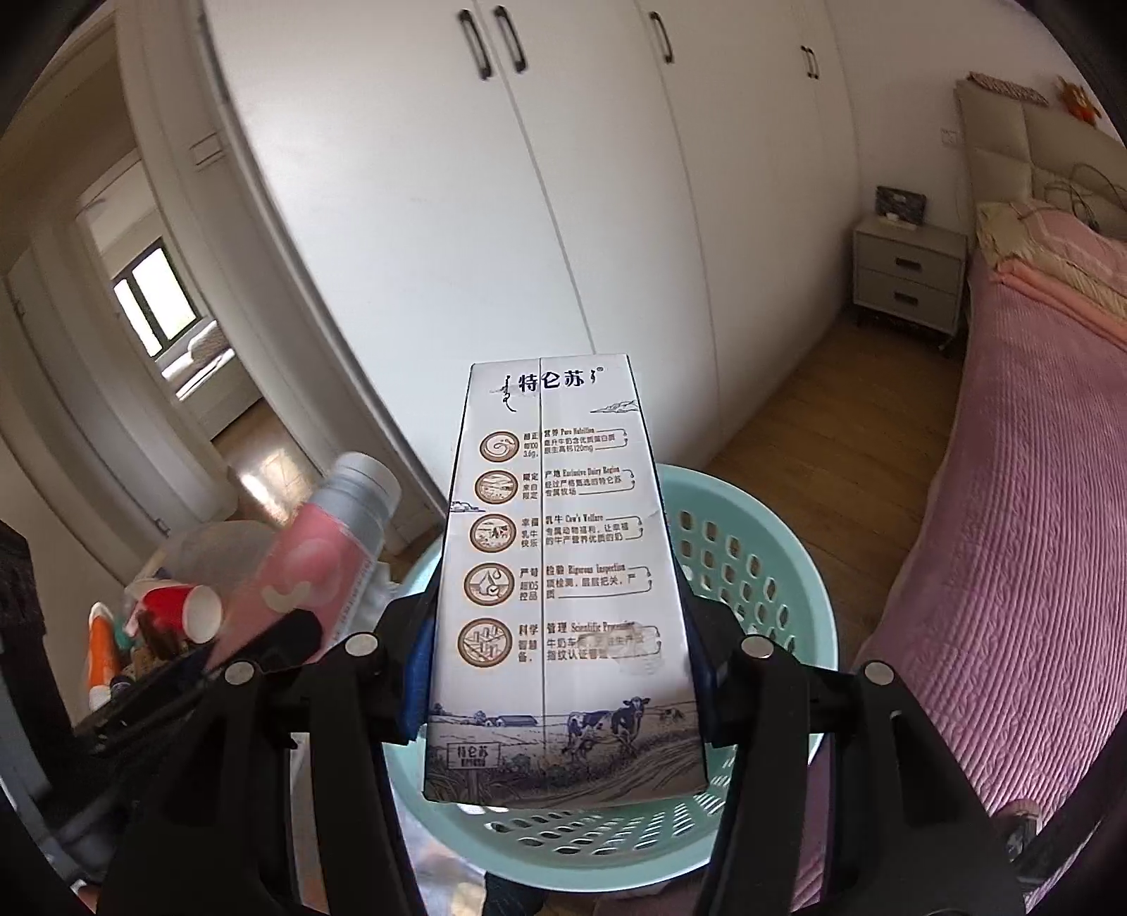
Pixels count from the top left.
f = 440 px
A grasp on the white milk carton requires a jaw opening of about 5.0 cm.
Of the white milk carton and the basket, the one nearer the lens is the white milk carton.
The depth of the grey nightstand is 109.7 cm.
